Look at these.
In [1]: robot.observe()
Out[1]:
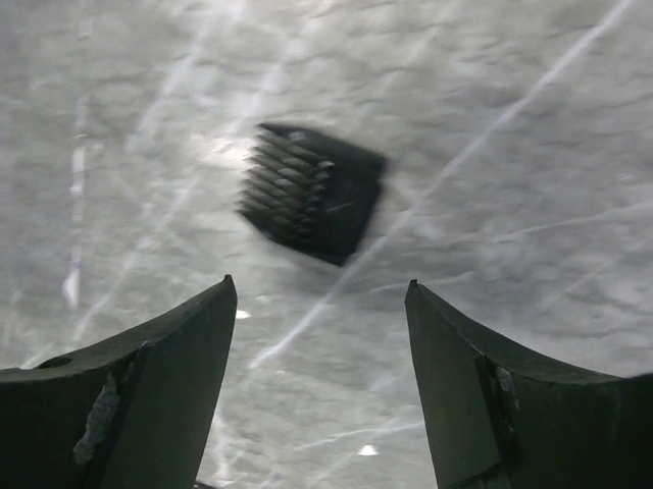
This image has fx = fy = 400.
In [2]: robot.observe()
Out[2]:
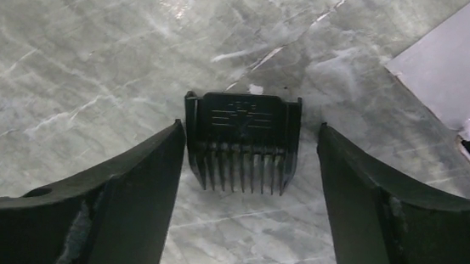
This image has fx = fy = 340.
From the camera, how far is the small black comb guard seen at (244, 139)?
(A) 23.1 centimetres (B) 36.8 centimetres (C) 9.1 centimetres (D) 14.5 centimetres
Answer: (D) 14.5 centimetres
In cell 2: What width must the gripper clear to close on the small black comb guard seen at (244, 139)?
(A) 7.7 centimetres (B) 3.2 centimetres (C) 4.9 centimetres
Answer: (C) 4.9 centimetres
